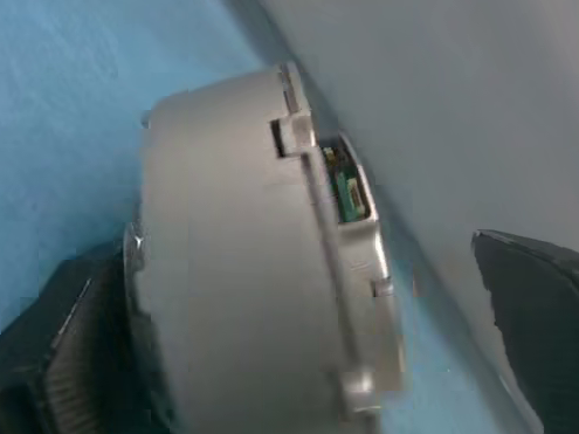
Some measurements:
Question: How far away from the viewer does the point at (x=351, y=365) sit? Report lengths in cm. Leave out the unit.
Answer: 6.8

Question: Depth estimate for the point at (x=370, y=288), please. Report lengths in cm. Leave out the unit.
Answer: 7.3

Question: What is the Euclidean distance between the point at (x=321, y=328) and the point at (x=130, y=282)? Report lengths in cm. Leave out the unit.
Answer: 3.1

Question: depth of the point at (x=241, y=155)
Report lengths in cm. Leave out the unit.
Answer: 7.6

